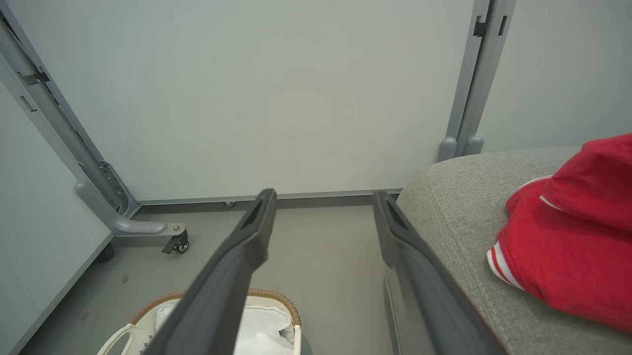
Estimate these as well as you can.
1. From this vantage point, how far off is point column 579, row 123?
560 millimetres
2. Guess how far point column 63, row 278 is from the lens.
529 millimetres
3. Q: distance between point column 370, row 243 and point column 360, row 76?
421 millimetres
